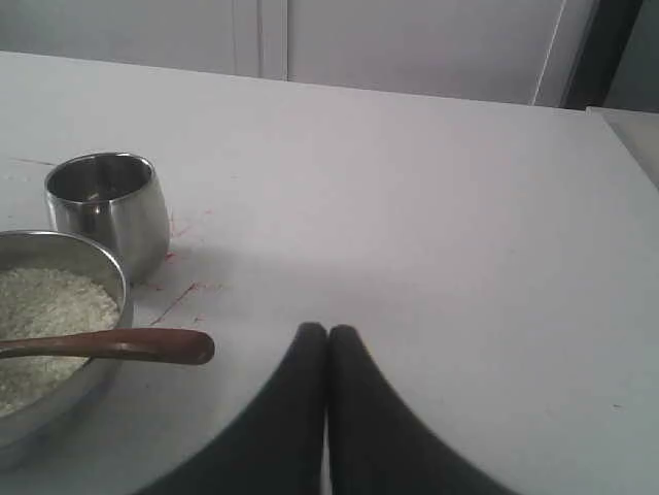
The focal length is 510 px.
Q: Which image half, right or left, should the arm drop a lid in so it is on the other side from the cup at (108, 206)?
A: Right.
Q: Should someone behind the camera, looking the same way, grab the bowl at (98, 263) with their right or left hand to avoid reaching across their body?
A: Left.
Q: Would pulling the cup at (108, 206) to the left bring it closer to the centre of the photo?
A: No.
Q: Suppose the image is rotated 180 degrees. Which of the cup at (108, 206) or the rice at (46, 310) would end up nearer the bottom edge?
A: The cup.
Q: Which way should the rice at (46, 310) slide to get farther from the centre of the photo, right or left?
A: Left.
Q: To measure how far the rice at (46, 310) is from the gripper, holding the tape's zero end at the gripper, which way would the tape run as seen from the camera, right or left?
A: Left.
